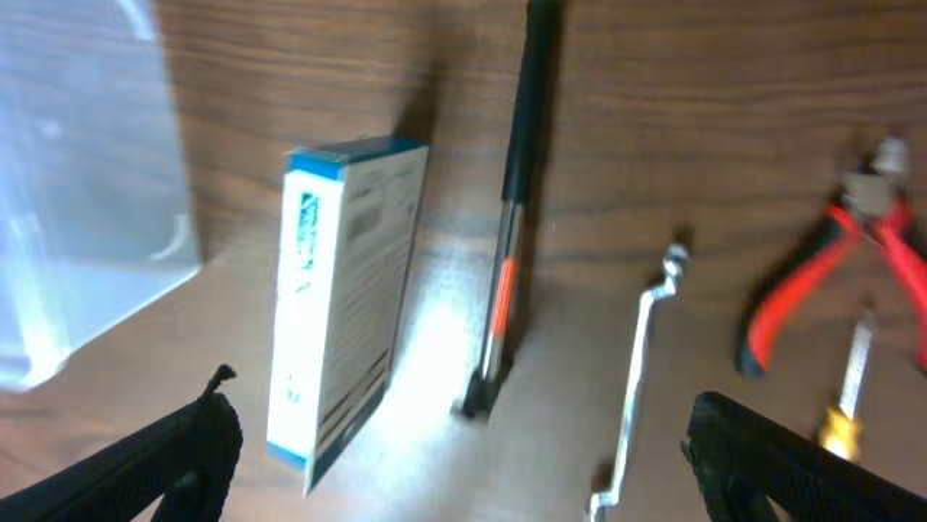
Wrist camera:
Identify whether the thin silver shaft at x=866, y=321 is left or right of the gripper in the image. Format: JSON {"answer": "right"}
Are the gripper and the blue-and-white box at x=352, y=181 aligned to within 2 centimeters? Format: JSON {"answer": false}
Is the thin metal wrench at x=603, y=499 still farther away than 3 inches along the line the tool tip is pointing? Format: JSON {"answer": true}
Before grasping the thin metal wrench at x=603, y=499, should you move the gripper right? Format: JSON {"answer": true}
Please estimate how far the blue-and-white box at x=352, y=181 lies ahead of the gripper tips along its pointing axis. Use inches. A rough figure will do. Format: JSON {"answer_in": 3}
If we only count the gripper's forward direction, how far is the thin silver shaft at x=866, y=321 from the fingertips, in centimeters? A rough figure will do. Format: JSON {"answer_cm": 10}
